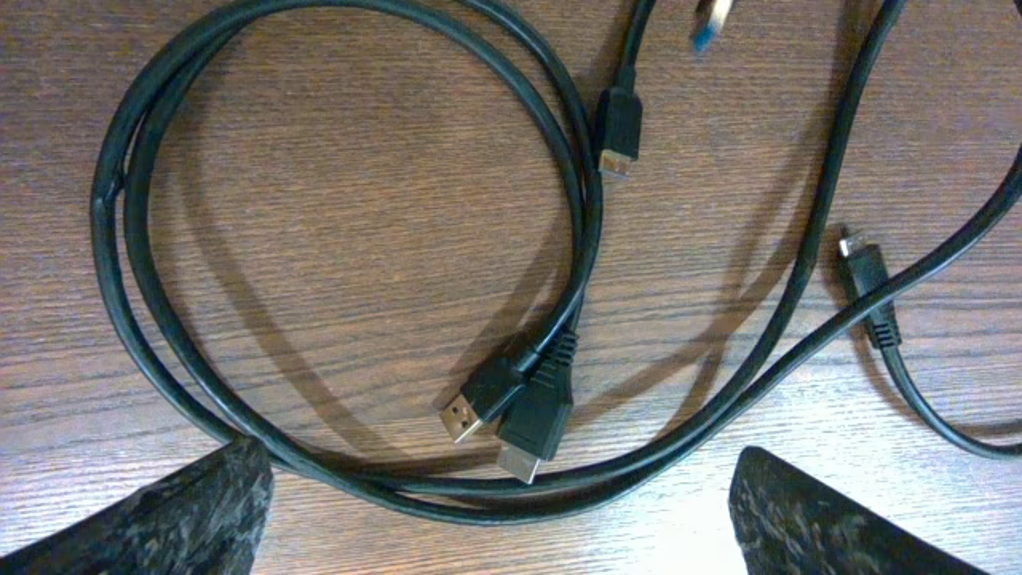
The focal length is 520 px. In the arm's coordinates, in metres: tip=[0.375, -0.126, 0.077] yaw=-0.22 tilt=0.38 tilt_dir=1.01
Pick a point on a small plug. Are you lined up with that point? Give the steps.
Small plug: at (859, 262)
Going straight down, the gripper lands at: (477, 359)
Gap right in the image ≈ 0.143 m
Gap up in the image ≈ 0.035 m
Image right, in the arm's axes = (cos(yaw), sin(yaw)) = (cos(-0.22), sin(-0.22)) = (0.976, -0.218)
Image up, in the arm's axes = (-sin(yaw), cos(yaw)) = (0.218, 0.976)
Move = gap right × image right + gap up × image up = 0.143 × (0.976, -0.218) + 0.035 × (0.218, 0.976) = (0.147, 0.003) m
Target = tip + move = (0.375, -0.126) + (0.147, 0.003) = (0.522, -0.123) m
Length of the move = √(0.147² + 0.003²) = 0.147 m
Lined up (within 0.02 m)? 0.147 ≥ 0.02, so no
